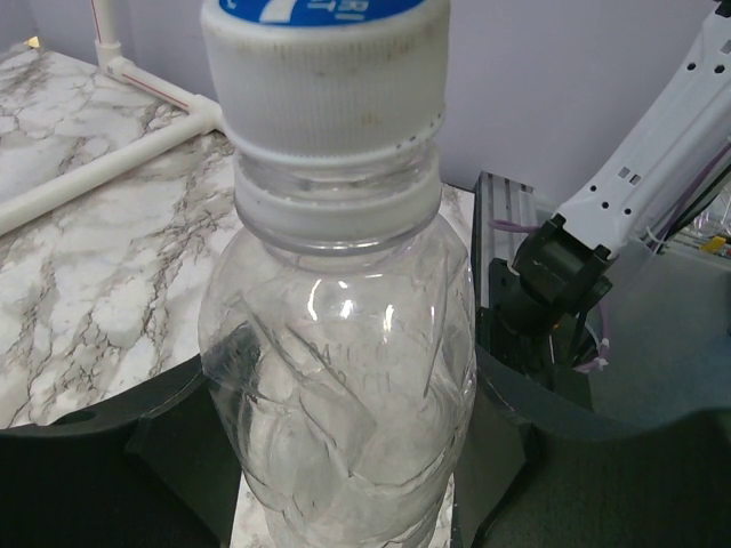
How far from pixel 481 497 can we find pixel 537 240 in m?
0.370

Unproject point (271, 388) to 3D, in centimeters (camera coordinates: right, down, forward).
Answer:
(-1.8, 2.0, 8.2)

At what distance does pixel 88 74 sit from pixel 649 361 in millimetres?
871

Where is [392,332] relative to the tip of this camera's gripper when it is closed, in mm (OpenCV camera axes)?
(10, -10, -78)

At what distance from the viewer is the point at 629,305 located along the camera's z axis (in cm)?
60.5

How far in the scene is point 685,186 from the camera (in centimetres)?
65.7

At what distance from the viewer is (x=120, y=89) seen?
656mm

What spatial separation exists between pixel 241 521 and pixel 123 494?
29.9 centimetres

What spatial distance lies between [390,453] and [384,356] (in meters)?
0.019

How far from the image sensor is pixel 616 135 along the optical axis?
648 millimetres

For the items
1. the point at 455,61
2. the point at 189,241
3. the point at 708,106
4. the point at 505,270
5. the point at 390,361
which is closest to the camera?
the point at 390,361

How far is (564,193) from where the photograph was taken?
73.3 cm

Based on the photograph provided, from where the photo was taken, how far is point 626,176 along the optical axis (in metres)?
0.372

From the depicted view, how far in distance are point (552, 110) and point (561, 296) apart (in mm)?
350

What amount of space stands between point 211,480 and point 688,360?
635 millimetres

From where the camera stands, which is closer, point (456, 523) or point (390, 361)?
point (390, 361)

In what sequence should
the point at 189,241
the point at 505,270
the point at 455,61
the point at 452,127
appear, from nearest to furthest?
the point at 189,241
the point at 505,270
the point at 455,61
the point at 452,127

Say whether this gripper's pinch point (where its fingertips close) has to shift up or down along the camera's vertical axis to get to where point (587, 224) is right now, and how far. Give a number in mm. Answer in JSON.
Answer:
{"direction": "up", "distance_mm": 68}

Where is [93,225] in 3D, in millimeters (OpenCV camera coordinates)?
(-294, -58, 472)

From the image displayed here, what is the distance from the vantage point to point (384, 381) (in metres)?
0.073

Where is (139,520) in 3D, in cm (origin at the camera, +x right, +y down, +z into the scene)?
(-3.8, 3.9, 7.3)

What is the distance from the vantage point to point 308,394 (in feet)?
0.258

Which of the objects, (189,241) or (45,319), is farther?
(189,241)

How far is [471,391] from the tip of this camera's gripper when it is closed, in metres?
0.057

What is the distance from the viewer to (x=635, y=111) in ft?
2.031

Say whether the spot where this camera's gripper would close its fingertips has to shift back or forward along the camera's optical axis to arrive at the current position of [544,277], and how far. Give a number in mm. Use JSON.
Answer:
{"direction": "forward", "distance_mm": 282}
